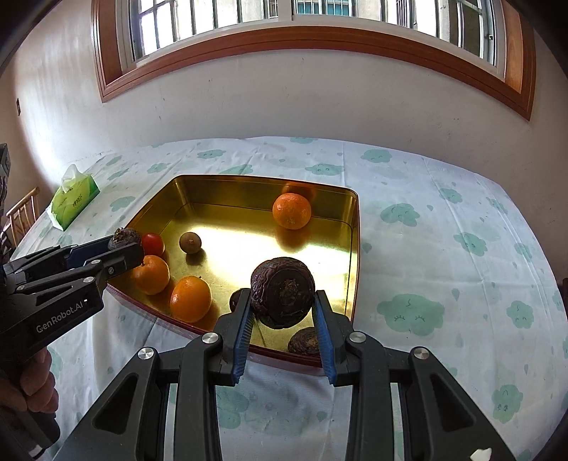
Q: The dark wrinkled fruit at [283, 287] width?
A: 3 centimeters.
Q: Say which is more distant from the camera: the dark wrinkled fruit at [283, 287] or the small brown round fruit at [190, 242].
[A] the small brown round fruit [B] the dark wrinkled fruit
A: [A]
